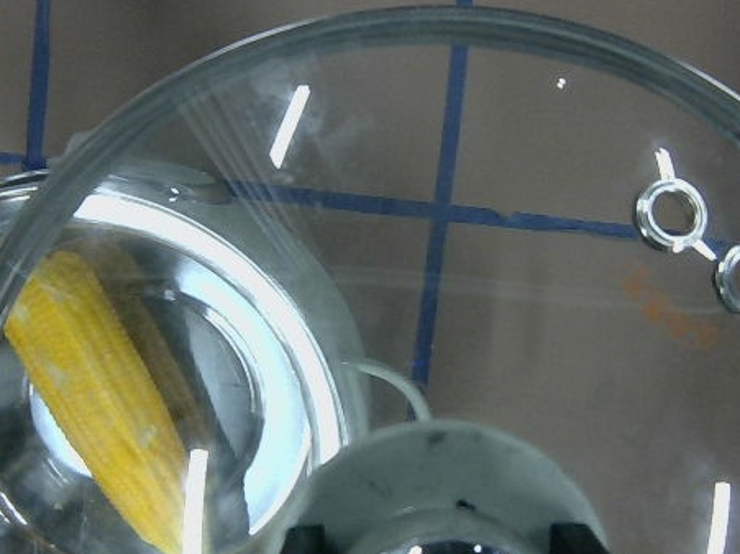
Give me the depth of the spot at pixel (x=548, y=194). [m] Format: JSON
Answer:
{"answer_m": 0.45}
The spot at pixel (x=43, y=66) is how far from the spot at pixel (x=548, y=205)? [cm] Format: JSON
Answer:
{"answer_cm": 31}
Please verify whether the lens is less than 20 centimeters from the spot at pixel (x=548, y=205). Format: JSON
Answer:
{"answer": false}
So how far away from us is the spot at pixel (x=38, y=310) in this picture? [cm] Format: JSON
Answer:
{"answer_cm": 31}
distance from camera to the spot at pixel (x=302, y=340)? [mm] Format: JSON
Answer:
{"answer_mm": 331}
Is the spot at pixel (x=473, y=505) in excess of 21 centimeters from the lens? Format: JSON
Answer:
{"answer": false}
